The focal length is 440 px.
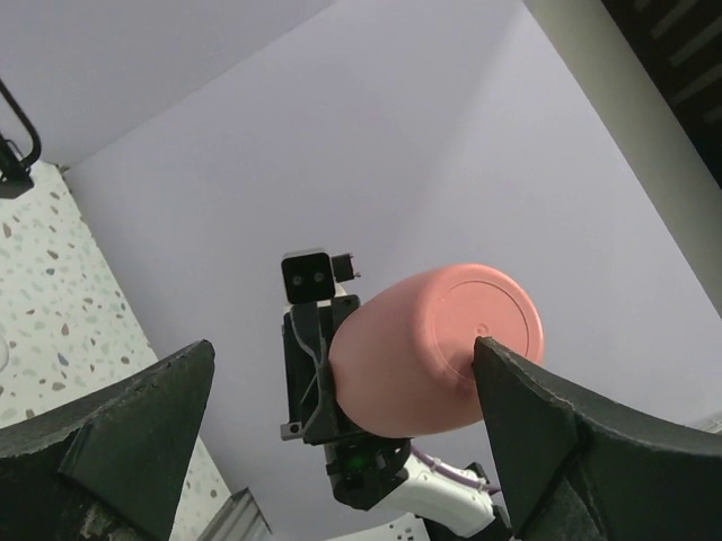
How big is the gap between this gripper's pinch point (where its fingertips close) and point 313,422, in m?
0.13

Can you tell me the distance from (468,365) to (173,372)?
9.4cm

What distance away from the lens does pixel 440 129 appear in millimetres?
821

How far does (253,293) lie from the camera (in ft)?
2.81

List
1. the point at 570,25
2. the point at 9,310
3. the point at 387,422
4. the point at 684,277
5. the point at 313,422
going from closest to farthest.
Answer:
the point at 387,422
the point at 313,422
the point at 9,310
the point at 684,277
the point at 570,25

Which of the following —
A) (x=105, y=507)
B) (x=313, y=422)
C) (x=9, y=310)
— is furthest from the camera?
(x=9, y=310)

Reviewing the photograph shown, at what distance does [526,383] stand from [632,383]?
2.670 feet

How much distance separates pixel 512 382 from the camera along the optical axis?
10.8cm

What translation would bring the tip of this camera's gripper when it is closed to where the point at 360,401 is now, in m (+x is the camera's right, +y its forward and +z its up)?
(0.005, 0.046, -0.032)

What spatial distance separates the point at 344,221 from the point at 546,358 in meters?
0.45

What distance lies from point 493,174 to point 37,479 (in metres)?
0.82

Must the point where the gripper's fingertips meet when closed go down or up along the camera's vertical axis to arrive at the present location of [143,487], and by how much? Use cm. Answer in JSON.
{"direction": "down", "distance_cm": 2.5}

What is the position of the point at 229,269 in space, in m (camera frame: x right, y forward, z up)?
(-0.272, 0.861, 0.008)

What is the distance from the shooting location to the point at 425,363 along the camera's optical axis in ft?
0.49

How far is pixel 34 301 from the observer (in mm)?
614

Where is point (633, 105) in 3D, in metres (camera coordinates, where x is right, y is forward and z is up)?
(1.332, 2.183, 0.848)

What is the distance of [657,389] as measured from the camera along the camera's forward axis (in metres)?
0.77

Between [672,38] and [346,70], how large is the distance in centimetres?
206.4

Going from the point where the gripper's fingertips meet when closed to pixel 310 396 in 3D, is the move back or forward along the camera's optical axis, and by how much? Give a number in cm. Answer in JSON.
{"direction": "forward", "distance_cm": 13.4}

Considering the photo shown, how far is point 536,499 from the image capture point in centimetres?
9.6

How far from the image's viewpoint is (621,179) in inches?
30.70

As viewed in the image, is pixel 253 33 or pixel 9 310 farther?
pixel 253 33

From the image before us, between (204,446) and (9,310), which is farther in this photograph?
(204,446)

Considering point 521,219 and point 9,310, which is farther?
point 521,219

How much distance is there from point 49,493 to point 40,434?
0.037ft

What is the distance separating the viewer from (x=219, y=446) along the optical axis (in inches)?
33.48

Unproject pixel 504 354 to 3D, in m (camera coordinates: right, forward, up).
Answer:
(0.038, 0.122, -0.022)
